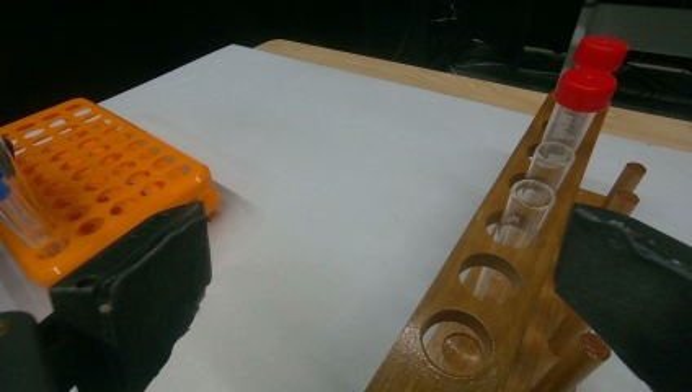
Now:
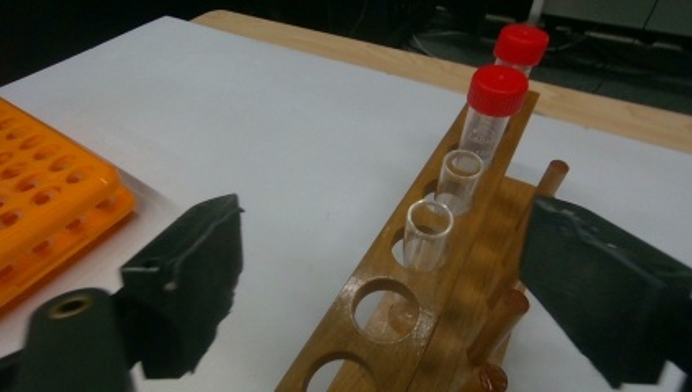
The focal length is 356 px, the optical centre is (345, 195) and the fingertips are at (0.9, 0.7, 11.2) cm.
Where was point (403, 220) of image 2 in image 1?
[501, 201]
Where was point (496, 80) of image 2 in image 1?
[585, 79]
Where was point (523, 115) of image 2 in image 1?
[599, 119]
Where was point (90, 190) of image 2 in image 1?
[186, 186]
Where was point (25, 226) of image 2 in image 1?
[132, 215]
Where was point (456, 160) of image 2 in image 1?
[545, 152]
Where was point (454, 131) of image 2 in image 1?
[532, 133]
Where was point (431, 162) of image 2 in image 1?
[512, 161]
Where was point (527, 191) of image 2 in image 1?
[595, 200]
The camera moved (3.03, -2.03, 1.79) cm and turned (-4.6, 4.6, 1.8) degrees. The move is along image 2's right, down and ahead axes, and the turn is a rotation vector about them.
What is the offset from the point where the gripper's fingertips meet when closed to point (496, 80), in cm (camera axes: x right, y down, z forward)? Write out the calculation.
In image 1: (585, 79)
Lens distortion: small
Corrected for the turn = (585, 79) rotated by (4.6, -4.6, -1.8) degrees = (548, 46)
Disparity in x = 548 - 496 = 52 px
Pixels from centre = 548 - 345 = 203 px
Depth = (focal length * move right - pixels from centre * move ahead) / disparity = (356 * 3.03 - 203 * 1.79) / 52 = (1078.68 - 363.37) / 52 = 715.31 / 52 = 13.8 cm
Right of the camera = (x - centre x) * depth / focal length = (496 - 345) * 13.8 / 356 = 5.9 cm
Down from the camera = (y - centre y) * depth / focal length = (80 - 195) * 13.8 / 356 = -4.5 cm
From the fingertips = (right, down, depth) - fingertips = (5.9, -4.5, 13.8) - (0.9, 0.7, 11.2) = (5.0, -5.2, 2.6) cm
Is that point where the fingertips would close? no
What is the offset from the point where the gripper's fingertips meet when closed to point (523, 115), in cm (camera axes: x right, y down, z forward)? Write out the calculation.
In image 1: (599, 119)
Lens distortion: small
Corrected for the turn = (599, 119) rotated by (4.6, -4.6, -1.8) degrees = (560, 86)
Disparity in x = 560 - 523 = 37 px
Pixels from centre = 560 - 345 = 215 px
Depth = (focal length * move right - pixels from centre * move ahead) / disparity = (356 * 3.03 - 215 * 1.79) / 37 = (1078.68 - 384.85) / 37 = 693.83 / 37 = 18.8 cm
Right of the camera = (x - centre x) * depth / focal length = (523 - 345) * 18.8 / 356 = 9.4 cm
Down from the camera = (y - centre y) * depth / focal length = (115 - 195) * 18.8 / 356 = -4.2 cm
From the fingertips = (right, down, depth) - fingertips = (9.4, -4.2, 18.8) - (0.9, 0.7, 11.2) = (8.5, -4.9, 7.6) cm
Is that point where the fingertips would close? no
